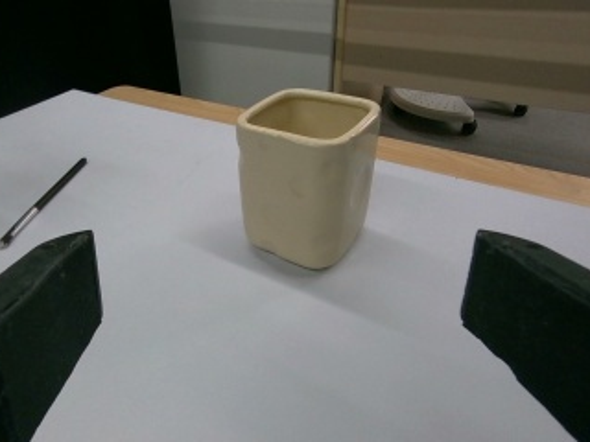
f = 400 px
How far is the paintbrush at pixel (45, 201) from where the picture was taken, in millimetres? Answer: Seen from the camera, the paintbrush at pixel (45, 201) lies at a depth of 399 mm.
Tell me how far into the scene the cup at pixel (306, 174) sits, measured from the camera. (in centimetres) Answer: From where the picture was taken, the cup at pixel (306, 174) is about 24.4 cm away.
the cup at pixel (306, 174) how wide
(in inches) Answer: The true width of the cup at pixel (306, 174) is 3.8 in.
